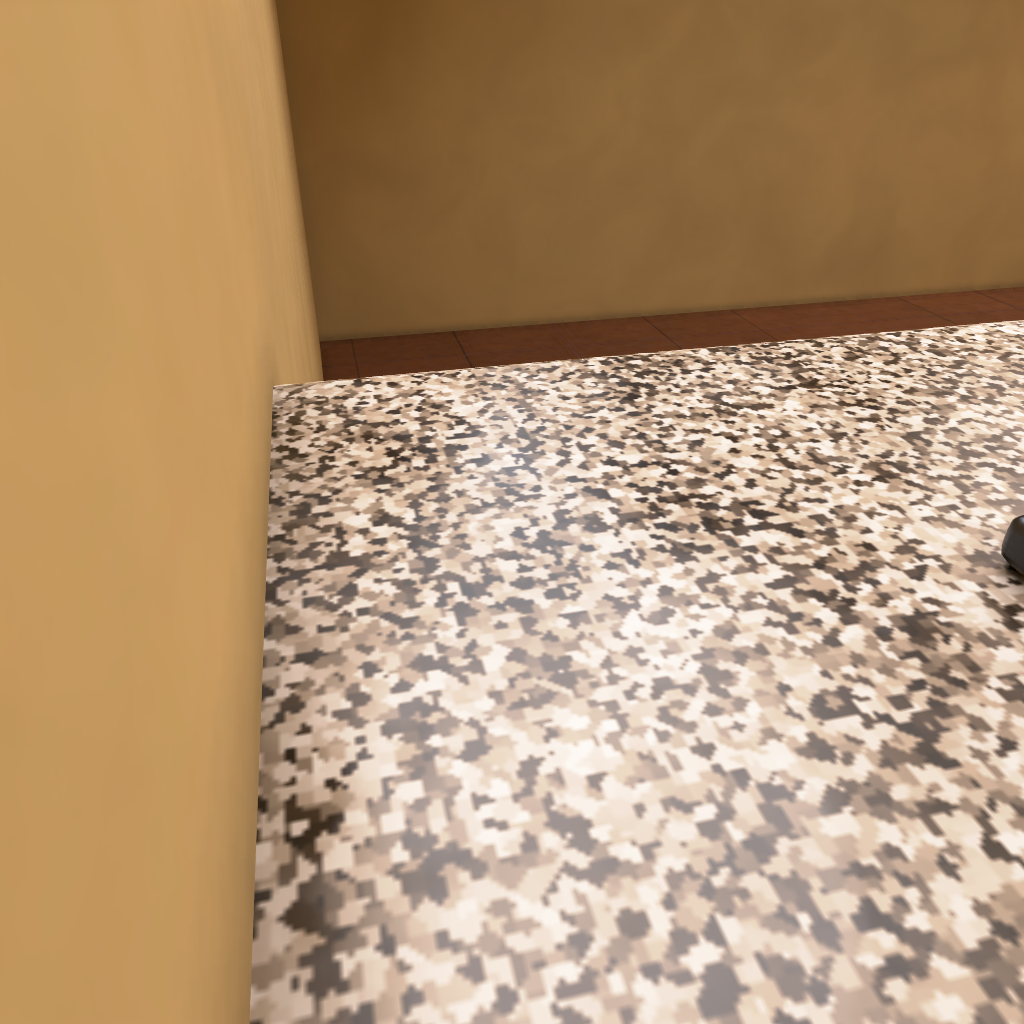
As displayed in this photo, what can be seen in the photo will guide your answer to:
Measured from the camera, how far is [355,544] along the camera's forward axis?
0.262 m

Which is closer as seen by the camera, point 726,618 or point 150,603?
point 150,603

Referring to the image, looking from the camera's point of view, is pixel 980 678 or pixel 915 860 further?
pixel 980 678

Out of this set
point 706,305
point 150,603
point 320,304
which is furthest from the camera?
point 706,305

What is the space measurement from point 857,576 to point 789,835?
0.103m

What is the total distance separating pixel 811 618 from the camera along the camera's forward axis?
23.0 centimetres

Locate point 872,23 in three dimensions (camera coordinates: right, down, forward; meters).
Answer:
(1.335, -1.809, 3.012)

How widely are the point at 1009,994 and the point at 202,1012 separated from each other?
13.3 centimetres

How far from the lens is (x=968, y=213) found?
3503 millimetres

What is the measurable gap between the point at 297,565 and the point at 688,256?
332.6cm

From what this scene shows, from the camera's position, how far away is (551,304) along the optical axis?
3275 mm

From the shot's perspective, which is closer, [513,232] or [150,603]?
[150,603]

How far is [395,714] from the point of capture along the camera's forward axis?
19.8 cm

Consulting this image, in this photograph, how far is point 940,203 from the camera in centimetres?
344.8

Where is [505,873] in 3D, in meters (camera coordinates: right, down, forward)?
(-0.001, 0.072, 0.161)

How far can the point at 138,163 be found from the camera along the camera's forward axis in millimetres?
133

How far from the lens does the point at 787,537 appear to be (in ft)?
0.871

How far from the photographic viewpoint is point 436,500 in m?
0.286

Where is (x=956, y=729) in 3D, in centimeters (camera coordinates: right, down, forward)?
(10.6, 5.2, 19.4)

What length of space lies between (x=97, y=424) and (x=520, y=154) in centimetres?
314.4

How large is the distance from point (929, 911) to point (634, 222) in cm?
328.7

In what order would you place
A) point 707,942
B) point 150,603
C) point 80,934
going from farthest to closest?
1. point 707,942
2. point 150,603
3. point 80,934

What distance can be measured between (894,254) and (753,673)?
3.852 meters
